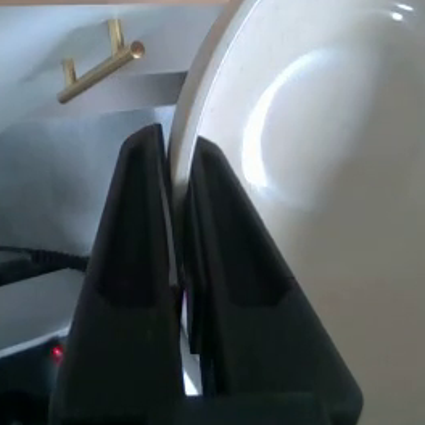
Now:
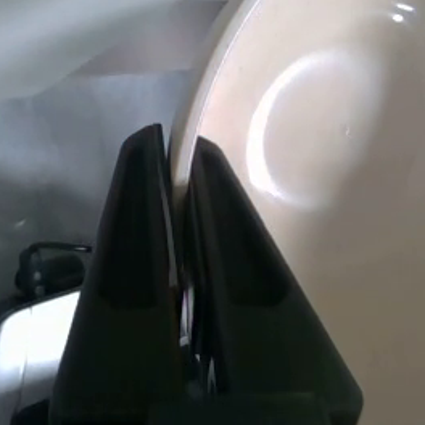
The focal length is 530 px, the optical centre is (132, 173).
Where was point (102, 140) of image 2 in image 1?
[54, 169]
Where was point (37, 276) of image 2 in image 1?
out of view
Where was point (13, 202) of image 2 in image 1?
out of view
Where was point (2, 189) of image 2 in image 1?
out of view
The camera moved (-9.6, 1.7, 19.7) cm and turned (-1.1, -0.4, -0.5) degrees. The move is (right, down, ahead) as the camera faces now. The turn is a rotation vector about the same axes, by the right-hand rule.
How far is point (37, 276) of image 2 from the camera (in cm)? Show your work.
Same point in image 1: out of view, so can't triangulate
Estimated depth ≈ 54.8 cm
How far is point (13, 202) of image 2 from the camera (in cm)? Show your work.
Same point in image 1: out of view, so can't triangulate
Estimated depth ≈ 75.5 cm
